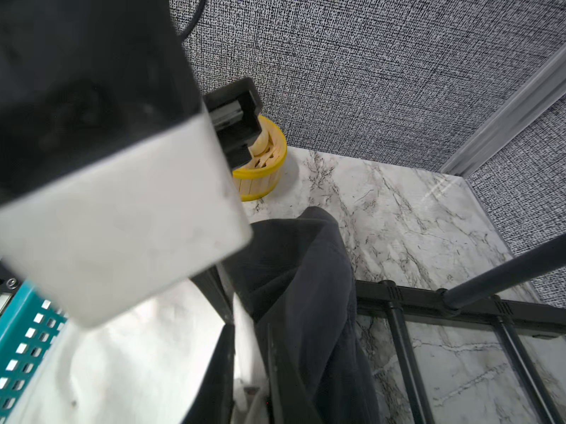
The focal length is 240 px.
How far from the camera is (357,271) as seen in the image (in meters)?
0.401

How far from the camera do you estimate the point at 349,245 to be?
1.403 feet

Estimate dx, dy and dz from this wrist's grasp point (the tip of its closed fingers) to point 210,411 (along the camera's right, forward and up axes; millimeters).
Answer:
(-5, -39, 3)

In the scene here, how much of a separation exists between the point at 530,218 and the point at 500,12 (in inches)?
13.62

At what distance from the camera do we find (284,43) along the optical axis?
0.442m

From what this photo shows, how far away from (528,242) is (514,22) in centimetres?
36.4

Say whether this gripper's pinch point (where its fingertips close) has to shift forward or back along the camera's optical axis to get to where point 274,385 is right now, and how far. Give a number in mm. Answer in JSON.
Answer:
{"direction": "back", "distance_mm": 29}

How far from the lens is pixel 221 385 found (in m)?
0.064

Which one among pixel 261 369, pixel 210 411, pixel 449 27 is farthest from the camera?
pixel 449 27

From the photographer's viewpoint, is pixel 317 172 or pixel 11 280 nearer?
pixel 11 280

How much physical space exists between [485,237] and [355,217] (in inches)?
10.64

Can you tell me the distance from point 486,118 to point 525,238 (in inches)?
9.64

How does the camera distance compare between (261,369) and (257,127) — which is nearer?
(261,369)

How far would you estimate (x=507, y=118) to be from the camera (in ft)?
1.809

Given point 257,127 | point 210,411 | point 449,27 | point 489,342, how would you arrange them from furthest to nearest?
point 449,27, point 489,342, point 257,127, point 210,411

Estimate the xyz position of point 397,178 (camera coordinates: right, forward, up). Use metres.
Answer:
(0.251, 0.570, 0.071)

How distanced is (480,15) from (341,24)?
0.225 meters

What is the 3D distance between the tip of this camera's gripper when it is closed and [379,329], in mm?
308

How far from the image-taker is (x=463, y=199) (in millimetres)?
583

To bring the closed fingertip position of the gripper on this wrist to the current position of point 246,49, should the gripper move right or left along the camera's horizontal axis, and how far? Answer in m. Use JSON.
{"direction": "left", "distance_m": 0.060}

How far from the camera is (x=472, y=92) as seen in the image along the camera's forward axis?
53.4 cm

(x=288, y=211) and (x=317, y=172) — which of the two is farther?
(x=317, y=172)

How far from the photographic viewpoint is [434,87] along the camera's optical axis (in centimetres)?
52.2

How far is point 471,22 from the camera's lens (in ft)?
1.453

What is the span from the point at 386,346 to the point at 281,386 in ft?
1.078

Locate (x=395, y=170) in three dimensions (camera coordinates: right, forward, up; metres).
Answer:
(0.254, 0.586, 0.091)

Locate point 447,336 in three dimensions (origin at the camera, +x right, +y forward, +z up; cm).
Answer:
(23.0, 37.7, -16.4)
